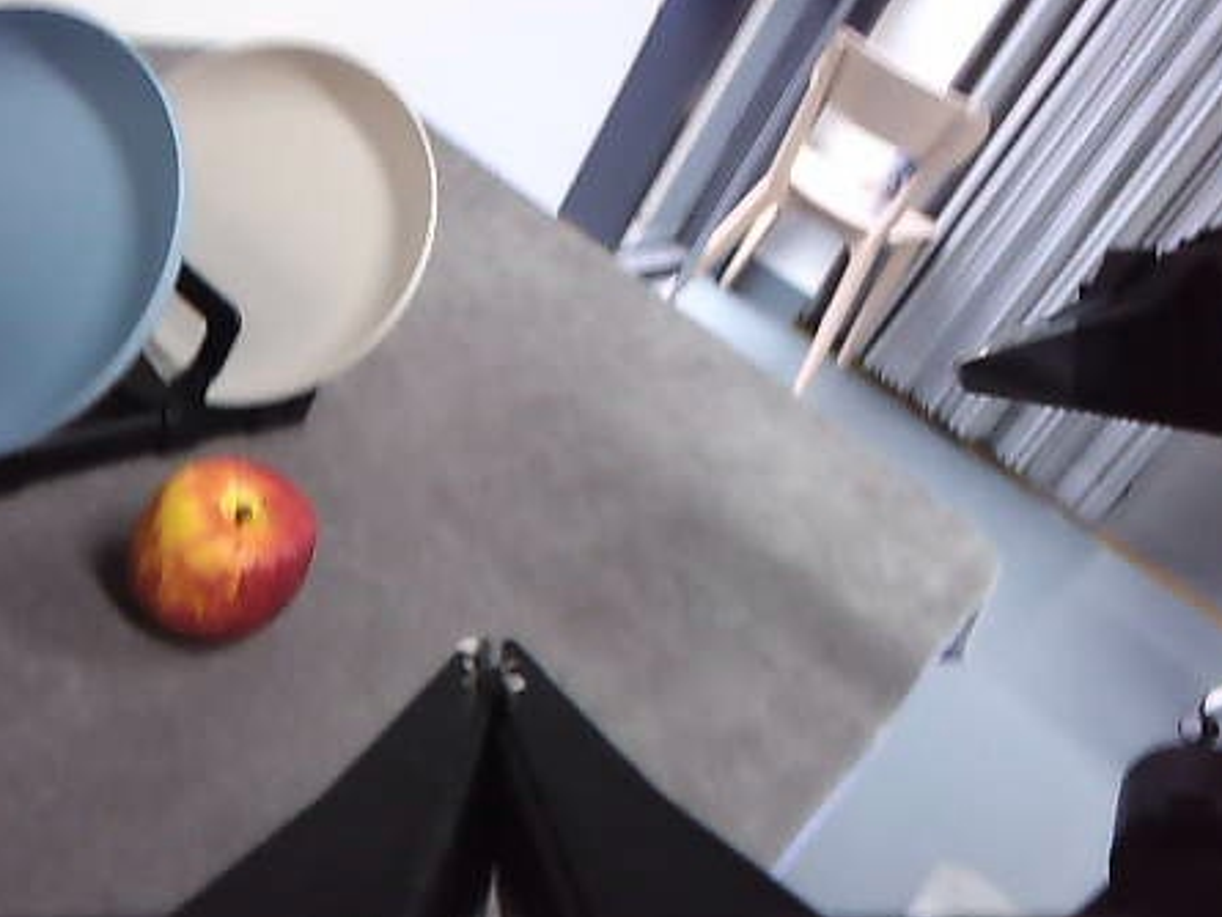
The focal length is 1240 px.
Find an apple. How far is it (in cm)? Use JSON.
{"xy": [223, 547], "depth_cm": 48.7}
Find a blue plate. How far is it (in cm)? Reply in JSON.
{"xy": [39, 130], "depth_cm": 53.8}
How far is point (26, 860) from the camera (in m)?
0.412
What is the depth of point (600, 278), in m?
1.072
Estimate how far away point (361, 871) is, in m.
0.085
